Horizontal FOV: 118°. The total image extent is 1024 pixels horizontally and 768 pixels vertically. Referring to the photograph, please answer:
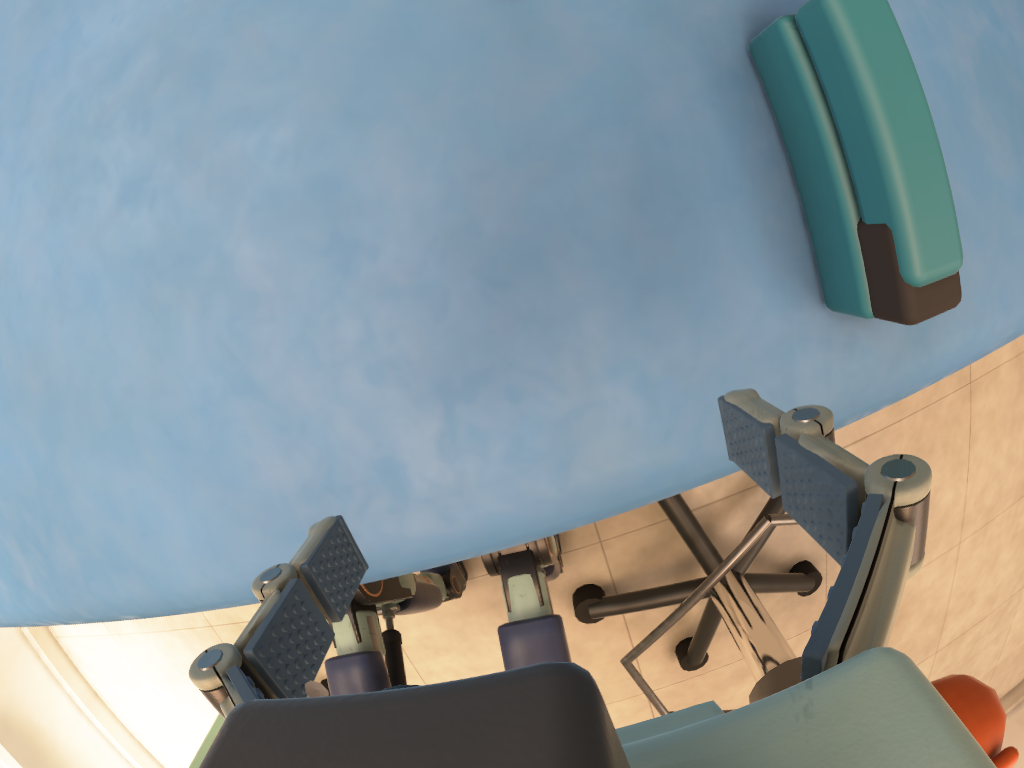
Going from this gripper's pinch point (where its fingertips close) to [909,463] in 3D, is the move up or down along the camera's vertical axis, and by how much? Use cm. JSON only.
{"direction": "up", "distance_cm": 2.0}

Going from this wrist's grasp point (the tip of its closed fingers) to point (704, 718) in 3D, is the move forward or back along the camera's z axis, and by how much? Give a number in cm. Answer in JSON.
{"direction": "back", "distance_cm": 12.5}

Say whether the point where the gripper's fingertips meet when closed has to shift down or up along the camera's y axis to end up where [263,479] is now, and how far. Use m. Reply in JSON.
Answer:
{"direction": "down", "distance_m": 0.028}

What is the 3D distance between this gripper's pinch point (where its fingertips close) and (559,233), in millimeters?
158

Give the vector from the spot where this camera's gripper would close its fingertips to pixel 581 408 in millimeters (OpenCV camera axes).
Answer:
(34, -23, 124)

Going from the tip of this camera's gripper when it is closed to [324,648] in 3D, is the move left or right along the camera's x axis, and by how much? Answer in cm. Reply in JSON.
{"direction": "left", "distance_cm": 6.4}

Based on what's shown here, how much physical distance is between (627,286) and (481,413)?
11.2cm

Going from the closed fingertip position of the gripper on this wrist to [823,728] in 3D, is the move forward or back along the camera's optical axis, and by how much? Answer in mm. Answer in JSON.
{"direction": "back", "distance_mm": 137}

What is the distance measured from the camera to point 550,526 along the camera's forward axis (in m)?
0.324

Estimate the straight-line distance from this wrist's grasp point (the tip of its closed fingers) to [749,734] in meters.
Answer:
0.134

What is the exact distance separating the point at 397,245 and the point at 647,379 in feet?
0.539

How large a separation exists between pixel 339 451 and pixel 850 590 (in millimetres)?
288

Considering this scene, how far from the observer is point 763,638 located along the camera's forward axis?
2.544 feet

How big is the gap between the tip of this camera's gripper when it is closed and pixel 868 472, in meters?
0.108

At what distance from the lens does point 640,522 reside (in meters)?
1.111

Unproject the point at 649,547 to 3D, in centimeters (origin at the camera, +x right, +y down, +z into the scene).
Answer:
(33.1, 39.4, 112.8)

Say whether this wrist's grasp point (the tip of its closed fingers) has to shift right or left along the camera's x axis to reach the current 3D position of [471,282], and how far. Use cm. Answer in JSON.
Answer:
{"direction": "left", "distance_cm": 3.0}

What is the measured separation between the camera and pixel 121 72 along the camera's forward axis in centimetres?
23.3

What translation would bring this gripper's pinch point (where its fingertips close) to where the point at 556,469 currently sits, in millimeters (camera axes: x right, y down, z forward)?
(20, 15, 134)

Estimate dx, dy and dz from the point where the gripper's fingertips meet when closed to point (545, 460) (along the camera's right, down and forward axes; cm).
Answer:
(1.3, 1.0, 13.2)
